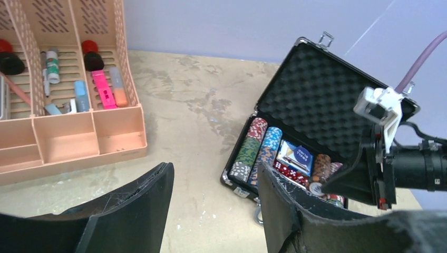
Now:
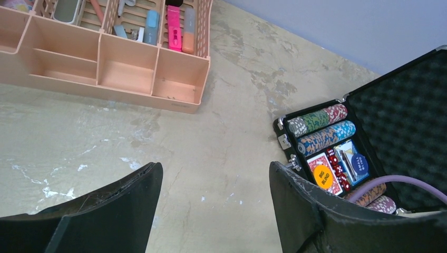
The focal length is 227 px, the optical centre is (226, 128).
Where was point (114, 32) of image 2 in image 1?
[46, 112]
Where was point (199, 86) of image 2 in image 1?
[142, 131]
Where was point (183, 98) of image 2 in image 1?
[131, 146]
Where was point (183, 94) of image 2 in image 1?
[130, 142]
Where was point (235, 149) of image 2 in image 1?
[193, 172]
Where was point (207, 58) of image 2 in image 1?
[139, 105]
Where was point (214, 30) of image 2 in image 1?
[141, 78]
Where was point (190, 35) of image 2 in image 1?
[119, 90]
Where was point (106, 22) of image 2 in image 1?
[35, 106]
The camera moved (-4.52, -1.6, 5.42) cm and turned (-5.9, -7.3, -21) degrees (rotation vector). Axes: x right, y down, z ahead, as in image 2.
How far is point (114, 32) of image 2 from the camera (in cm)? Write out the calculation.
Match in image 1: (46, 112)
Lens distortion: small
With the camera's turn undone = (46, 112) rotated by (5.9, 7.3, 21) degrees = (105, 36)
Parallax in x = 105 - 114 = -9 px, too small to triangulate
Depth by eye ≈ 39.7 cm
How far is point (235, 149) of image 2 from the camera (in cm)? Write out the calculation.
Match in image 1: (193, 172)
Lens distortion: small
With the camera's turn undone = (193, 172) rotated by (5.9, 7.3, 21) degrees = (213, 139)
Parallax in x = 213 - 235 = -22 px
Pixels from centre = 213 - 226 = -13 px
Depth = (focal length × move right - pixels from centre × move ahead) / parallax = (227 × (-4.52) - (-13) × 5.42) / (-22) = (-1026.04 - (-70.46)) / (-22) = -955.58 / (-22) = 43.4 cm
